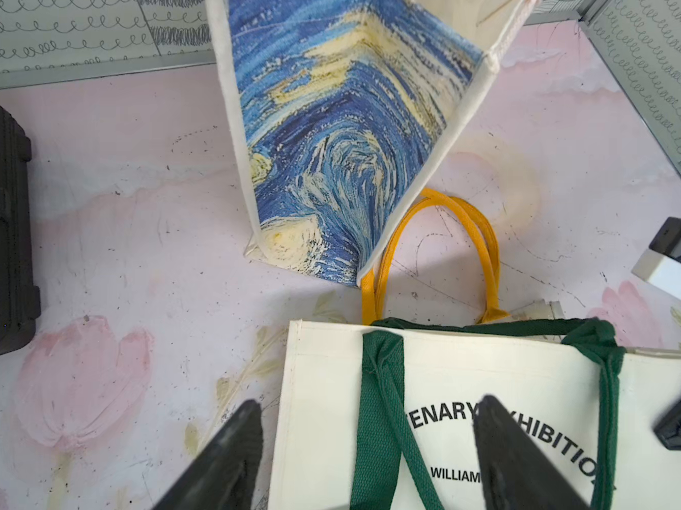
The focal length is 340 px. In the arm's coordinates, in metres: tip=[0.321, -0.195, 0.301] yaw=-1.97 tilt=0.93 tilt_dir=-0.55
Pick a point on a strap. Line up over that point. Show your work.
Strap: at (470, 216)
Going straight down, the gripper lands at: (322, 404)
Gap right in the picture ~ 0.189 m
Gap up in the picture ~ 0.208 m
Picture right, in the arm's axes = (cos(yaw), sin(yaw)) = (cos(-1.97), sin(-1.97)) = (-0.389, -0.921)
Picture up, in the arm's axes = (-sin(yaw), cos(yaw)) = (0.921, -0.389)
Move = gap right * picture right + gap up * picture up = 0.189 * (-0.389, -0.921) + 0.208 * (0.921, -0.389) = (0.118, -0.255) m
New position = tip + move = (0.321, -0.195) + (0.118, -0.255) = (0.439, -0.450) m
Length of the move = sqrt(0.118**2 + (-0.255)**2) = 0.281 m
Lined up to begin with (within 0.02 m)? 0.281 >= 0.02, so no
